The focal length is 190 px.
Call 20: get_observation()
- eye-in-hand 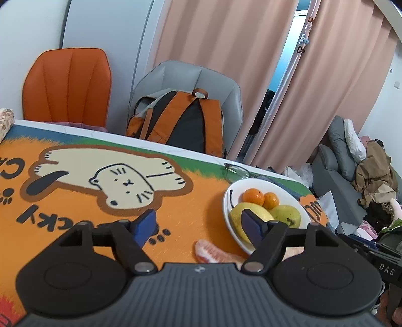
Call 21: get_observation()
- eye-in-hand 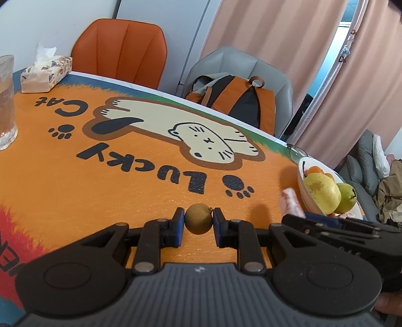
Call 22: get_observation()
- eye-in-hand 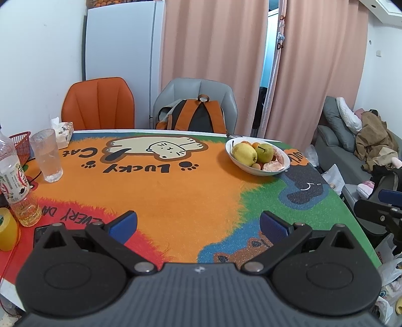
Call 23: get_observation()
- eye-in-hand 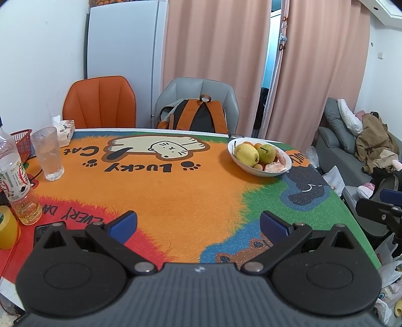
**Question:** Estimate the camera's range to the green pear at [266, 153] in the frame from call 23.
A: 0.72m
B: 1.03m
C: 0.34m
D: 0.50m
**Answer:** D

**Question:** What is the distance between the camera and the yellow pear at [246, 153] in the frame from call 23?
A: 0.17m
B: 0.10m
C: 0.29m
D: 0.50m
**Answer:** D

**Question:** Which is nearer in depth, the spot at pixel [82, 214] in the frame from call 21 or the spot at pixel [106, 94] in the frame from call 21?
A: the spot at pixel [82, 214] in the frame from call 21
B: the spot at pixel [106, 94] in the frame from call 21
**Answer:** A

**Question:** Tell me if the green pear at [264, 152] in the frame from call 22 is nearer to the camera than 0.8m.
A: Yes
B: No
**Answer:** A

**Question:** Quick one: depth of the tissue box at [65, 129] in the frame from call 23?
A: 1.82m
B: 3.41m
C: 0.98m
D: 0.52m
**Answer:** D

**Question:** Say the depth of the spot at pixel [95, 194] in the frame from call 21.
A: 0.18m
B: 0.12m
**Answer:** A

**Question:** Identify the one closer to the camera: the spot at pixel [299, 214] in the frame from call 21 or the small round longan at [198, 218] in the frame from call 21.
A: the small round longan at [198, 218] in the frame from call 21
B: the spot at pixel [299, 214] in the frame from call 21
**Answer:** A

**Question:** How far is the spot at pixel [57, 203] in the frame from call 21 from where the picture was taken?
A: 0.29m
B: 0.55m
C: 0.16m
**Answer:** C

